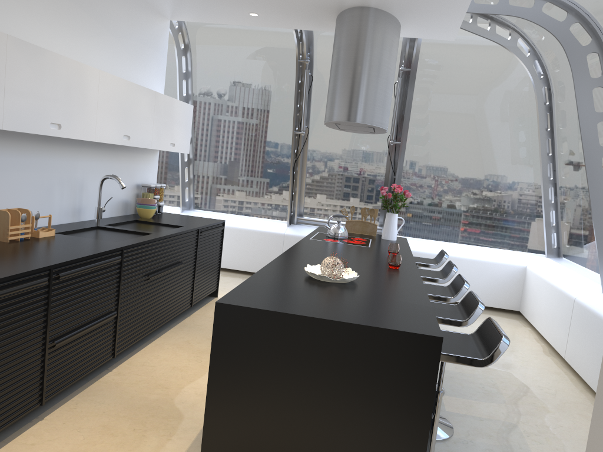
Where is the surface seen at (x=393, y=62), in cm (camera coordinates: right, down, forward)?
(82, -147, 468)

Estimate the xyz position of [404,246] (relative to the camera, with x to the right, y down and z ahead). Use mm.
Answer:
(1004, 204, 5101)

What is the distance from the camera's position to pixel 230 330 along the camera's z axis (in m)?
2.35

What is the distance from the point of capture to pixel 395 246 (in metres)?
4.40

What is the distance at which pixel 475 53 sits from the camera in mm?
6034

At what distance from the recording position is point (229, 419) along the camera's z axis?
2.39m

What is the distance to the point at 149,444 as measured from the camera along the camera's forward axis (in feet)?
8.83

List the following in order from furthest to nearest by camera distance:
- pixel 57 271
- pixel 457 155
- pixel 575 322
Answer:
pixel 457 155 → pixel 575 322 → pixel 57 271

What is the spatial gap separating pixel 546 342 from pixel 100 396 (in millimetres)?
4391

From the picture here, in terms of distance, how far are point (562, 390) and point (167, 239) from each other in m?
3.35

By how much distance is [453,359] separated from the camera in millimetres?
2350

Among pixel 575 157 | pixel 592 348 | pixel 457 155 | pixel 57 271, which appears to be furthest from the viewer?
pixel 457 155

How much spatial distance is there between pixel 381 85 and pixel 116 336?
116 inches

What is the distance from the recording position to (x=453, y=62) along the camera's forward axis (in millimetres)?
6170

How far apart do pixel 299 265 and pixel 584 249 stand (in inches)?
157

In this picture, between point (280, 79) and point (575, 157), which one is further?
point (280, 79)

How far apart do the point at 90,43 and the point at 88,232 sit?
153 cm

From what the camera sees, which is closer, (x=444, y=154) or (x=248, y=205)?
(x=444, y=154)

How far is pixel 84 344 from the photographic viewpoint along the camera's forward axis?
314cm

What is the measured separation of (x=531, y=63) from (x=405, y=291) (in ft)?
13.4

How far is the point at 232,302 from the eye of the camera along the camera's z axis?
2.38m

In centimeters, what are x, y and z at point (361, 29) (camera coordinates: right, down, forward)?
(50, -165, 440)

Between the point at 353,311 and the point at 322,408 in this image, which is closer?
the point at 322,408
